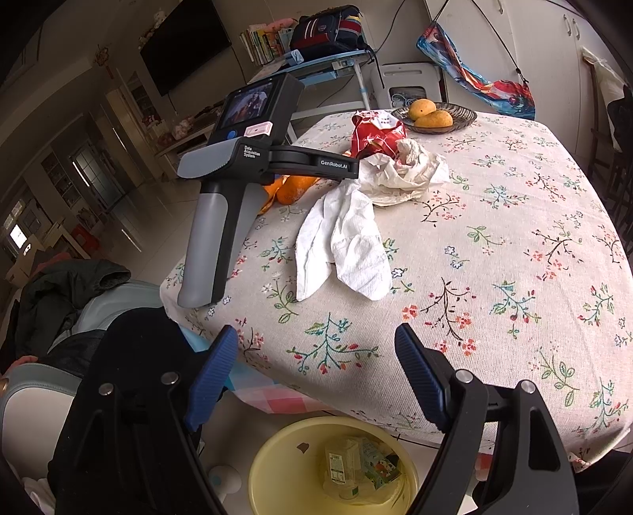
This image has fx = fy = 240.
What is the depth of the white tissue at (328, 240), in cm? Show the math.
Physical size ~ 6.9 cm
Edge pixels: (295, 242), (381, 239)
Apparent size = sqrt((381 - 295)**2 + (242 - 239)**2) = 86 px
Distance from the camera = focal length * physical size / apparent size = 240 * 6.9 / 86 = 19.3 cm
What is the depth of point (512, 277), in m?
0.129
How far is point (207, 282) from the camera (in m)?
0.179
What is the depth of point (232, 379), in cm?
28.9
